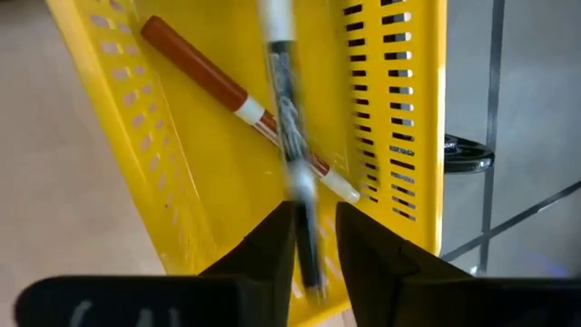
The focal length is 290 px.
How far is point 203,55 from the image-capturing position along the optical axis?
0.120 metres

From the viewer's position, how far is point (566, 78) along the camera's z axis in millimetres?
1649

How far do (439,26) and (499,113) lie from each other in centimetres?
177.1

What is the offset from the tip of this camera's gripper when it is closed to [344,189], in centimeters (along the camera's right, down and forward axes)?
(1.9, -0.6, 5.5)

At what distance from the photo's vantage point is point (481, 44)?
1336 mm

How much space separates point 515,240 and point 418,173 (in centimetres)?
218.8

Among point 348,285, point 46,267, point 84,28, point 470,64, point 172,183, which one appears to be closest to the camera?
point 84,28

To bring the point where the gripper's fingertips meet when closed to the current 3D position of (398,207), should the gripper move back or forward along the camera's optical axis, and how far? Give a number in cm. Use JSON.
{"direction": "forward", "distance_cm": 3.8}

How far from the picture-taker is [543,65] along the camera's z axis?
154.0 centimetres

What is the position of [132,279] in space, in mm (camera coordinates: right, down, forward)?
(-19, 13, 34)

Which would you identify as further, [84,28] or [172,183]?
[172,183]

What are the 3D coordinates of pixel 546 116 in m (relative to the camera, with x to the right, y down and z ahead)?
(1.474, -0.287, 1.685)

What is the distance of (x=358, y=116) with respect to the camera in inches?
5.99

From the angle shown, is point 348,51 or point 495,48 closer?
point 348,51

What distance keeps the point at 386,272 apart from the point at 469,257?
6.594ft

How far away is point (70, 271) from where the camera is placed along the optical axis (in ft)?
0.448

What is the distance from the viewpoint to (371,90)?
0.138 metres

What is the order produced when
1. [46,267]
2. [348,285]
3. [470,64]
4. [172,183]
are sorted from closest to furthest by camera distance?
[348,285] < [172,183] < [46,267] < [470,64]

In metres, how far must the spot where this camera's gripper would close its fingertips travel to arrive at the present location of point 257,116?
0.054

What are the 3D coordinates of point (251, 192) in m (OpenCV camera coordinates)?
(-0.021, 0.013, 0.153)

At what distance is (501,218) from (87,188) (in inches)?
86.00

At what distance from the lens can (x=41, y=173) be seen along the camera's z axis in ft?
0.392

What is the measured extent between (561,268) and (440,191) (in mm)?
2910

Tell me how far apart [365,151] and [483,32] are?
5.064 feet

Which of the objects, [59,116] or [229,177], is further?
[229,177]

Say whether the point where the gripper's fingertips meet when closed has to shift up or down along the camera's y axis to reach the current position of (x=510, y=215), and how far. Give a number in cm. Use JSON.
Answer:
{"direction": "down", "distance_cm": 29.0}

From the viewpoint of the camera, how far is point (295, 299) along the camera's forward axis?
128 mm
